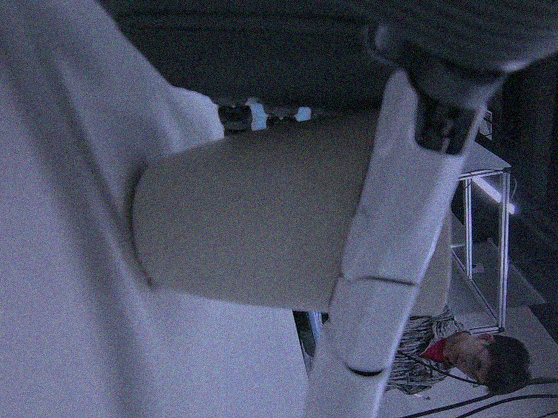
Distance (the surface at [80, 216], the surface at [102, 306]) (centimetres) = 2.9
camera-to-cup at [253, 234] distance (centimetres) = 11.8
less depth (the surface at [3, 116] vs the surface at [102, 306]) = surface at [3, 116]
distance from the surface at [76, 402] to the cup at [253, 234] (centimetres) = 6.4
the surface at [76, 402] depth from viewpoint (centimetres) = 10.6
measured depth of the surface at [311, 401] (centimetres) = 11.0
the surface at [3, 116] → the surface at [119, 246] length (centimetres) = 5.7
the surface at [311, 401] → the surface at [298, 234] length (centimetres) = 4.5
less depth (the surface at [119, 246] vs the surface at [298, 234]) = surface at [298, 234]
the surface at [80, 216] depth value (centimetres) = 12.1
